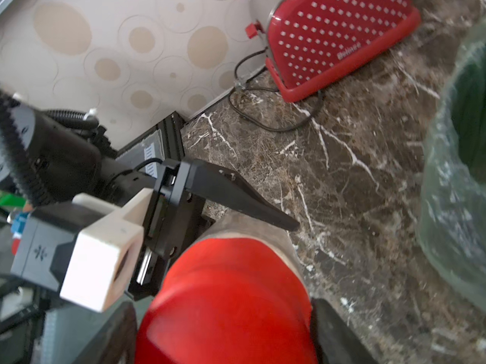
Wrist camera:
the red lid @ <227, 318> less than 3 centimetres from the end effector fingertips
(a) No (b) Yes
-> b
